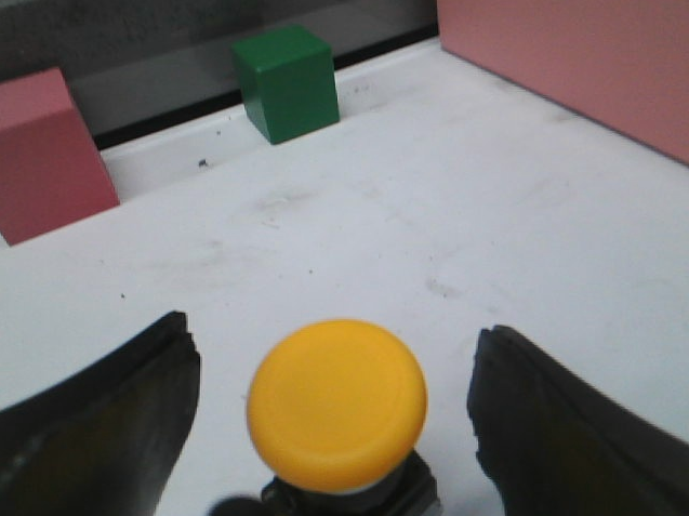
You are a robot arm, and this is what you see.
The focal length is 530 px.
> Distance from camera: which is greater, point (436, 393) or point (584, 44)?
Point (584, 44).
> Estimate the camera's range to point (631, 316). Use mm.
The depth is 208 mm.
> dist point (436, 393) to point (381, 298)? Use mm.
It's about 51 mm.
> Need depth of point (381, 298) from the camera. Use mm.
Roughly 229 mm.
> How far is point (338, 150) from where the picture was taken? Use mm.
321 mm, roughly.
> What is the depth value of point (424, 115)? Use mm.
I'd estimate 339 mm.
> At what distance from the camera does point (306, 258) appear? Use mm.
I'd estimate 253 mm.
